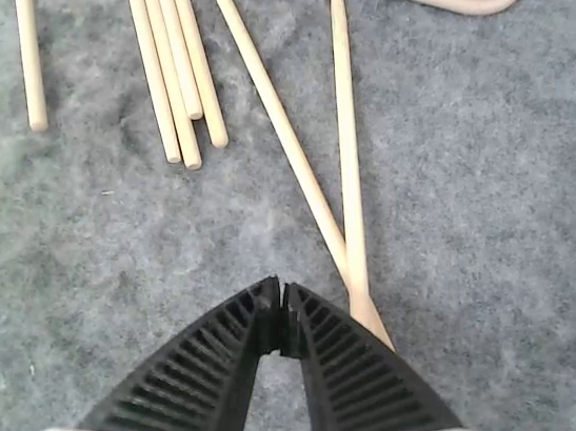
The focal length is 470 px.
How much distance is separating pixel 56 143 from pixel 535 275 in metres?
0.167

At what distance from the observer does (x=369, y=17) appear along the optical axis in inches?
6.96

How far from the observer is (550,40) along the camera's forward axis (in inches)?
6.58

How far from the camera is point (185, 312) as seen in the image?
0.152 metres

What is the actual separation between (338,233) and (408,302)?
3.0 cm

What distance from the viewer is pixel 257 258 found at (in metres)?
0.154

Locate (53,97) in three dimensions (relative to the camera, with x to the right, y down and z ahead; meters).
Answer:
(-0.085, -0.043, 0.179)

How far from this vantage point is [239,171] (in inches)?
6.45

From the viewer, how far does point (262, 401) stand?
0.467ft

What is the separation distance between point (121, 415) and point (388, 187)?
105 mm

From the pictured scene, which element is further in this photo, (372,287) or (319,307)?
(372,287)

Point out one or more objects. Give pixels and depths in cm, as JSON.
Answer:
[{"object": "loose sticks", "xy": [170, 72], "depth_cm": 17.4}]

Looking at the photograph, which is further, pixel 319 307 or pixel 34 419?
pixel 34 419

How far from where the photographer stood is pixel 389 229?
15.3cm

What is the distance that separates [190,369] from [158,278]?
6.2 centimetres

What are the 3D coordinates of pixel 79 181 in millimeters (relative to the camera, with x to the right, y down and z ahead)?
(-71, -12, 168)

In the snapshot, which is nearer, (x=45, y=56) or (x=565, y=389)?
(x=565, y=389)

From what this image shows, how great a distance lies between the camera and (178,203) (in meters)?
0.163
